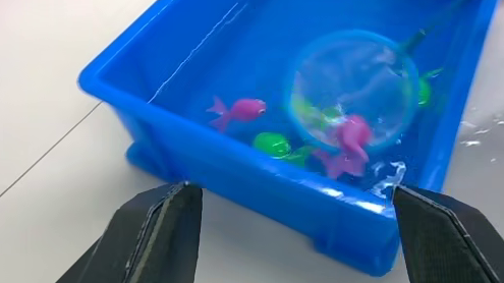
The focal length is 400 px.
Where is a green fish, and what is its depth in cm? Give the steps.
Position in the image: (273, 144)
Endpoints: (255, 137), (306, 157)
Apparent size = sqrt((306 - 255)**2 + (157 - 137)**2) = 55 px
True size ~ 3.6 cm
Depth = focal length * true size / apparent size = 400 * 3.6 / 55 = 26.2 cm
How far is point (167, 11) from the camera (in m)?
0.246
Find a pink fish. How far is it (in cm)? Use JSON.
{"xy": [245, 110], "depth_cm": 26.9}
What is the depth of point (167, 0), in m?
0.249
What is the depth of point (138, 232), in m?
0.066
